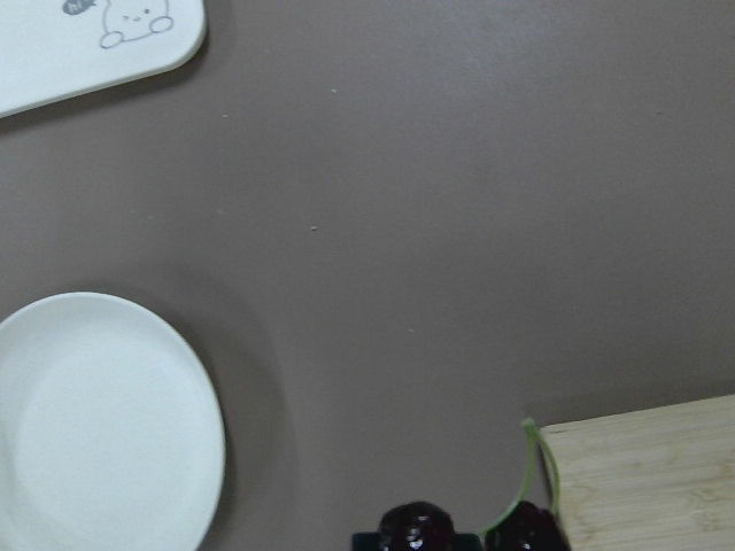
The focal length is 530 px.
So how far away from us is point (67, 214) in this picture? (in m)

The depth is 0.389 m.

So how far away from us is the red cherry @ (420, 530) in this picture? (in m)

The depth is 0.132 m.

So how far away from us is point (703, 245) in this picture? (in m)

The depth is 0.309 m.

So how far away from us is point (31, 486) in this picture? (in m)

The depth is 0.363 m.

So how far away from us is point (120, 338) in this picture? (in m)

The depth is 0.363 m.

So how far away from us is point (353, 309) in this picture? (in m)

The depth is 0.343 m.

